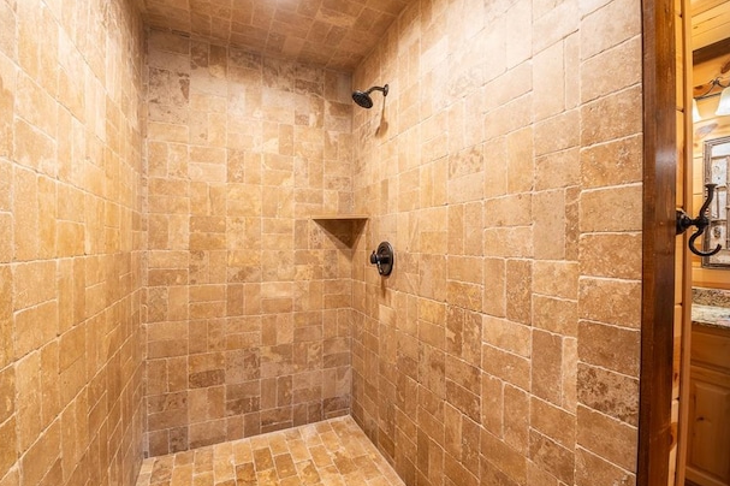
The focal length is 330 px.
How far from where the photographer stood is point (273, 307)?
2.34 meters

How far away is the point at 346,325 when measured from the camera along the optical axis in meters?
2.54

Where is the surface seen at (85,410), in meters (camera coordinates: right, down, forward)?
(-0.98, 0.59, 1.14)

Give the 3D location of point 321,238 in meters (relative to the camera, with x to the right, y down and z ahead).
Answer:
(-0.33, -0.03, 2.48)

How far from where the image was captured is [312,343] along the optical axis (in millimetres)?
2441

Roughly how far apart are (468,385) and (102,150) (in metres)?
1.79

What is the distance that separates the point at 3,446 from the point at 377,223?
1.78 metres

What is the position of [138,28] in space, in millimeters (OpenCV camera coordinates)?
(-1303, -1234, 1901)

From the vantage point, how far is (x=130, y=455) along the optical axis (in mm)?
1714

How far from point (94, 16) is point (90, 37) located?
0.35 feet

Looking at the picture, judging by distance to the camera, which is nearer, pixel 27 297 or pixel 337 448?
pixel 27 297

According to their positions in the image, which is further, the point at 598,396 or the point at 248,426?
the point at 248,426

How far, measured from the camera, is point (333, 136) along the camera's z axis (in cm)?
251

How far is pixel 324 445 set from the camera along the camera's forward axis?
2.18 m

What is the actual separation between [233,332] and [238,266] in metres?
0.45

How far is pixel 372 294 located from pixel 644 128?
167 centimetres

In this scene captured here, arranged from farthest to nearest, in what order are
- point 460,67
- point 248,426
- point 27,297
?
1. point 248,426
2. point 460,67
3. point 27,297

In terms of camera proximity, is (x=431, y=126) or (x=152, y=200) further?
(x=152, y=200)

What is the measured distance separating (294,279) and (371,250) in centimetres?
63

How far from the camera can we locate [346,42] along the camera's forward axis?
2.16 m

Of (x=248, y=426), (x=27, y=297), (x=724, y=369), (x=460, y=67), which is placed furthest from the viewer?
(x=248, y=426)

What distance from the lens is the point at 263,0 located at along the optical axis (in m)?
1.80

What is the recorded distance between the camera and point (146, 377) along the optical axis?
6.73ft
